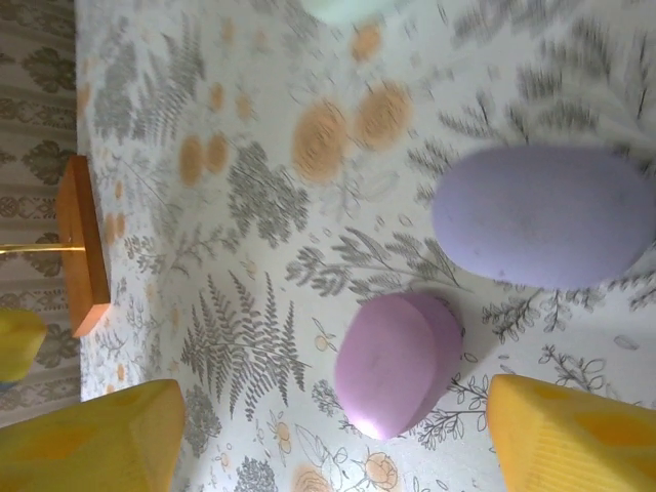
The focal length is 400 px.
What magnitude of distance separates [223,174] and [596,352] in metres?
0.235

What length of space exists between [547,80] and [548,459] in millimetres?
115

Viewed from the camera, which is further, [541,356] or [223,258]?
[223,258]

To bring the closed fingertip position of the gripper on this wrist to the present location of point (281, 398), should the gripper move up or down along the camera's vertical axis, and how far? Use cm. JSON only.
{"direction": "down", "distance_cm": 5.4}

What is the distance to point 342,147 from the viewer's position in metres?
0.197

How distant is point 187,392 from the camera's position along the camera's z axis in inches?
12.83

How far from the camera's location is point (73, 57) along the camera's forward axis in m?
0.631

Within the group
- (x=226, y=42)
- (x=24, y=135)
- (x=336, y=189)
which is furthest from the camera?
(x=24, y=135)

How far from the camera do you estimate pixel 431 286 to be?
163mm

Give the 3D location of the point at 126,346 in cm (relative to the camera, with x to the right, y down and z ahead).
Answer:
(-22.1, 10.9, 42.9)

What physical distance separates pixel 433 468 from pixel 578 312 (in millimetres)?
88

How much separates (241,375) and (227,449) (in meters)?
0.061

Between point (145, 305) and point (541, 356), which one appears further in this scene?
point (145, 305)

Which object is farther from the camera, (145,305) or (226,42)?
(145,305)

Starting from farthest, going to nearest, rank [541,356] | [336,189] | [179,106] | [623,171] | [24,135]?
1. [24,135]
2. [179,106]
3. [336,189]
4. [541,356]
5. [623,171]

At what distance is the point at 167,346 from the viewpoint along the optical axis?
0.351 m

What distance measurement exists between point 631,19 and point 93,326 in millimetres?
587

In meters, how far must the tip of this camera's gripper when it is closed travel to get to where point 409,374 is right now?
0.054

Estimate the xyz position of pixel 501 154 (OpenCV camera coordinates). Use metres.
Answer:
(0.050, -0.027, 0.117)

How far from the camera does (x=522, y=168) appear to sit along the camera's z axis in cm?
11.1

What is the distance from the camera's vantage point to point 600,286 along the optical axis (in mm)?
121

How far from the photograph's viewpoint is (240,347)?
26.6 centimetres

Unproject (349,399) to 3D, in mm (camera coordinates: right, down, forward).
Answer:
(7, 62, 162)

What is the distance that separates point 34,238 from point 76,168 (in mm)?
167

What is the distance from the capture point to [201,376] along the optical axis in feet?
1.005

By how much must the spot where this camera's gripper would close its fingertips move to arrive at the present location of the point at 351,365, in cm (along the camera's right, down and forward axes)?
(0.7, 1.3, 6.8)

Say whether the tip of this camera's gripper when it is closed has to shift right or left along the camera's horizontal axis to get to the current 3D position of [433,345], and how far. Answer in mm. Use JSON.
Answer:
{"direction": "right", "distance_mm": 33}
